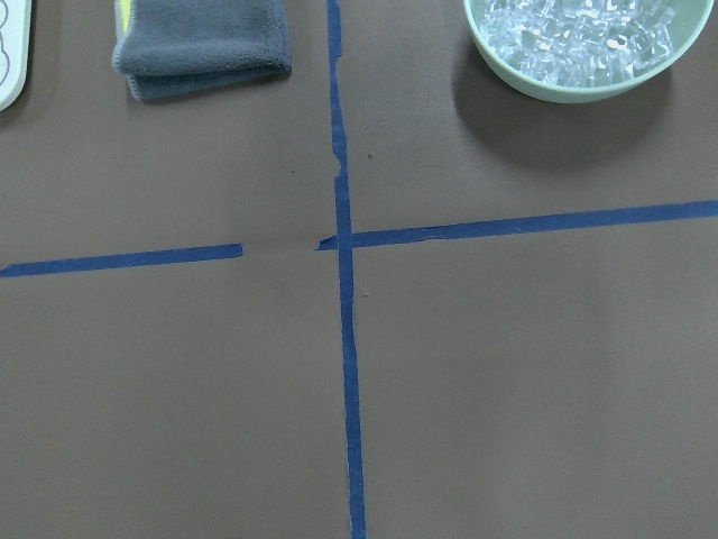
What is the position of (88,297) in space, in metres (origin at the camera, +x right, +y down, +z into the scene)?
(-0.197, 0.021, 0.376)

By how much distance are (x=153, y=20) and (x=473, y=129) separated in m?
0.245

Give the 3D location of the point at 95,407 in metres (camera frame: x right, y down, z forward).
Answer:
(-0.186, 0.098, 0.364)

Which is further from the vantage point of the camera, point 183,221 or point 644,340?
point 183,221

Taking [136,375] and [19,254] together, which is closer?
[136,375]

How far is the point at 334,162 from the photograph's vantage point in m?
0.359

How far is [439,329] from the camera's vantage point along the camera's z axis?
13.18 inches

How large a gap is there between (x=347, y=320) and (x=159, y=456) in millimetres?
158

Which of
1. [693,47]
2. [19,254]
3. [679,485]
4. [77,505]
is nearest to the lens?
[679,485]

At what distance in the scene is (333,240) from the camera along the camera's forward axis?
0.353 meters

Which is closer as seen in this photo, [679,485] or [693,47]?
[679,485]

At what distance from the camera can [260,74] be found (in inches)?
14.62

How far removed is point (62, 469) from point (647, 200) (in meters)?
0.432

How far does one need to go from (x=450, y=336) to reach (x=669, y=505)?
0.159m

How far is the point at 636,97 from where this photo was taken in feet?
1.094

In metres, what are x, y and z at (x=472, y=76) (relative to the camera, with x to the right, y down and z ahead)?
(0.076, -0.129, 0.352)

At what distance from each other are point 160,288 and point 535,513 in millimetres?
286

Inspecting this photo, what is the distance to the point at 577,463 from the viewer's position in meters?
0.313

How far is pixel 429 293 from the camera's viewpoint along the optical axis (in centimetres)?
33.8

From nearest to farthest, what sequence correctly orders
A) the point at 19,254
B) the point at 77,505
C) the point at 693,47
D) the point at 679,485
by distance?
the point at 679,485 → the point at 693,47 → the point at 77,505 → the point at 19,254

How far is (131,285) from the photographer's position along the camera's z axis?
371mm

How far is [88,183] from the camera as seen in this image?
38.7cm

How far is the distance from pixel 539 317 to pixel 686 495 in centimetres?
13.1
